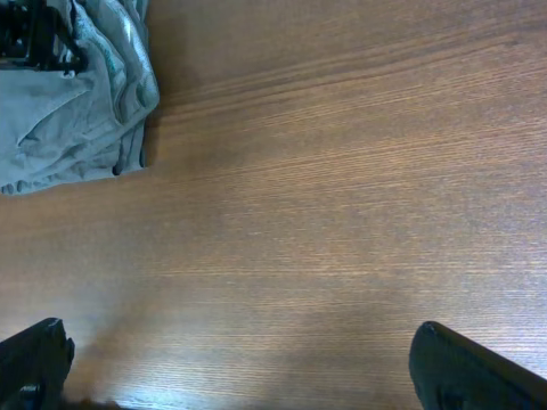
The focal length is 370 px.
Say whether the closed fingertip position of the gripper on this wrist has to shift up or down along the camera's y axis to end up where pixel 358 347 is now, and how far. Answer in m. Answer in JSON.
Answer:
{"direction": "down", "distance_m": 0.090}

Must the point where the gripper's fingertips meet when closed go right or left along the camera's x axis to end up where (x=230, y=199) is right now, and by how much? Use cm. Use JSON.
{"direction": "left", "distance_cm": 3.6}

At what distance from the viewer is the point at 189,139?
413 millimetres

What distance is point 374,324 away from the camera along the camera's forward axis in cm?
32.9

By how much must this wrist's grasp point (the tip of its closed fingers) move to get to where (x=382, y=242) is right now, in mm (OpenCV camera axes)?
(104, -2, 240)

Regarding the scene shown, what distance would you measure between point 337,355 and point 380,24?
0.310 m

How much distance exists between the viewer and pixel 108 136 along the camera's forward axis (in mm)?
416

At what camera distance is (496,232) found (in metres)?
0.309

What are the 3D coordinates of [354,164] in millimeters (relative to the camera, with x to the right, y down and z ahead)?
(74, -37, 350)

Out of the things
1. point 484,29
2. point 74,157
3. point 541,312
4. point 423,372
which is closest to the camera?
point 423,372

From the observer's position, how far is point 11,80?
482 mm

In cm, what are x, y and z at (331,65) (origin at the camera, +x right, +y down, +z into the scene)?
(5.6, -13.7, 37.0)

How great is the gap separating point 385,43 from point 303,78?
81 mm

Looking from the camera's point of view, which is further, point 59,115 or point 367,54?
point 59,115

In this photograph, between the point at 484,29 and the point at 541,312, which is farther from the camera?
the point at 484,29

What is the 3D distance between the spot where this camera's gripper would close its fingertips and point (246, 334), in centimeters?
28.6

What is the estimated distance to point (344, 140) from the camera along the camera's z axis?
35.6 cm

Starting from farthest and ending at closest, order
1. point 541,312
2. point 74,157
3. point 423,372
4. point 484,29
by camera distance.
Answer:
point 74,157 > point 484,29 > point 541,312 > point 423,372

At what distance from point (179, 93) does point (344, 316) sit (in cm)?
30.1

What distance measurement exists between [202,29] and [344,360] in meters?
0.385

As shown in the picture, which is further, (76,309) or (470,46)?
(76,309)

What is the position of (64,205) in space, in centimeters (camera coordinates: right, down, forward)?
(-27.7, 0.1, 46.4)

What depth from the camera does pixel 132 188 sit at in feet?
1.414

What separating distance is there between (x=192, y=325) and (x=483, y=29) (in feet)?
1.270

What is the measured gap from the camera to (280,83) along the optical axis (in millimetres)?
385

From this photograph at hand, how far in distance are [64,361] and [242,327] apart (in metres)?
0.289

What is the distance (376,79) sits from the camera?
353 millimetres
